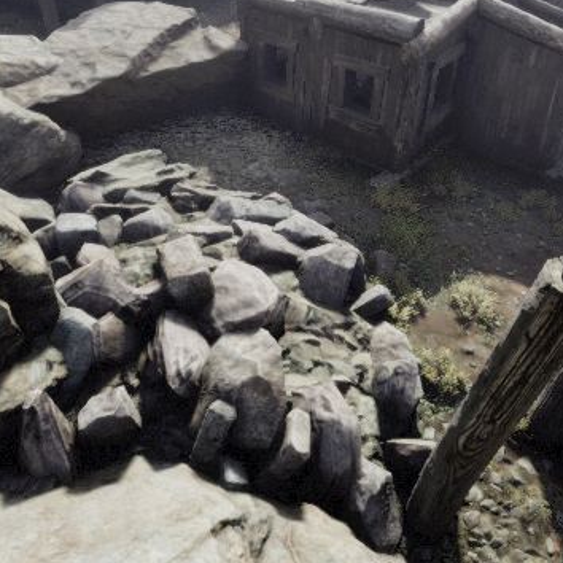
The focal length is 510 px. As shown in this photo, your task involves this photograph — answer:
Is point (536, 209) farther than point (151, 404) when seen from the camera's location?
Yes

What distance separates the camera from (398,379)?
6.14 m

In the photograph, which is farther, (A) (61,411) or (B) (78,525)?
(A) (61,411)

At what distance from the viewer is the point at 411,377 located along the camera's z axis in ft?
20.5

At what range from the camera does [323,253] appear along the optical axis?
7121mm

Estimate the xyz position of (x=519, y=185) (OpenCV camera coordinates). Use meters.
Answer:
(5.11, -2.11, 10.63)

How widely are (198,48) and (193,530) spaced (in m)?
9.97

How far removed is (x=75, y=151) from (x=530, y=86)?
361 inches

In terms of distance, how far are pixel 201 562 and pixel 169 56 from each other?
986 cm

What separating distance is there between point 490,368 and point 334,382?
99.4 inches

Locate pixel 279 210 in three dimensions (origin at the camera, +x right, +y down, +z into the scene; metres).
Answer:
(-0.03, -1.23, 8.46)

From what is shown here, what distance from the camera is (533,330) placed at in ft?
11.3

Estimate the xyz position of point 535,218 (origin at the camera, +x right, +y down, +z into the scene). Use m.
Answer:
(4.98, -1.27, 9.79)

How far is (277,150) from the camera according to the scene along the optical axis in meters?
11.1

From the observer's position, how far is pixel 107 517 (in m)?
4.62

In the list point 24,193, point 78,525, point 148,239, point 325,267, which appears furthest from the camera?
point 24,193

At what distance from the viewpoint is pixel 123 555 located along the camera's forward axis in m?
4.19

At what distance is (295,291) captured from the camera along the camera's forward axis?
6.92 metres

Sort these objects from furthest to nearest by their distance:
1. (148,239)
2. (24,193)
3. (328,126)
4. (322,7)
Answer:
1. (328,126)
2. (322,7)
3. (24,193)
4. (148,239)

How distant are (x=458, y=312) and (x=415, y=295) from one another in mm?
695

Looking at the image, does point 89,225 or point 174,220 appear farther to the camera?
point 174,220

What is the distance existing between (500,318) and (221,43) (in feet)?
27.0

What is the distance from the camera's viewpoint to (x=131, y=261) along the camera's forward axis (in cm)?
698
